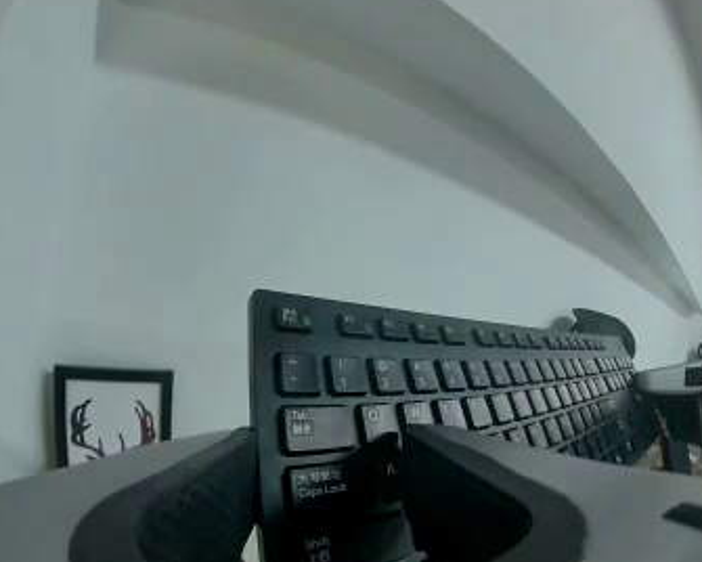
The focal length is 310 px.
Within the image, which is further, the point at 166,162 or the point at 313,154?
the point at 313,154

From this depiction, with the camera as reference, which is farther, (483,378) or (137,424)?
(137,424)

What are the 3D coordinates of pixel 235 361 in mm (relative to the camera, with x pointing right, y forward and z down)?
(-144, 377, 103)

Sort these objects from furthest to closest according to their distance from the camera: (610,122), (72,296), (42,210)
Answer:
(610,122) → (72,296) → (42,210)

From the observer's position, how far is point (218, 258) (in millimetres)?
368

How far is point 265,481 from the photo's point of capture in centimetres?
9.5

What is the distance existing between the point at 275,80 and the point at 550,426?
0.474m

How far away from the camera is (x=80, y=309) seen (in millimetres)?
282

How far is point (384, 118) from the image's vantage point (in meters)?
0.479

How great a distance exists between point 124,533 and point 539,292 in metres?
0.886

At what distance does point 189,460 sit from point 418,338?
0.097 m

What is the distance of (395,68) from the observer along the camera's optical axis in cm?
46.0

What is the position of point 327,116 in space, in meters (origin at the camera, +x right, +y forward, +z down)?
(-0.032, 0.429, -0.242)

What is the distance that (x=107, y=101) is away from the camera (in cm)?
25.7

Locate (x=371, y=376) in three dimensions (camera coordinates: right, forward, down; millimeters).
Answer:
(8, 120, 37)

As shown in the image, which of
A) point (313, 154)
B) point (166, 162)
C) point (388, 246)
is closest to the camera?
point (166, 162)

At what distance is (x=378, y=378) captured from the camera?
0.392 feet

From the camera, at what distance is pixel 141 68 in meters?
0.279

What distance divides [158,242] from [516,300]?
28.54 inches

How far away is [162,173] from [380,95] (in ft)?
1.157

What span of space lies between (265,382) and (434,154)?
0.543 metres

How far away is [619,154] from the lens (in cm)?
63.0

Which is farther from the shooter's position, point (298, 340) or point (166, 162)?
point (166, 162)
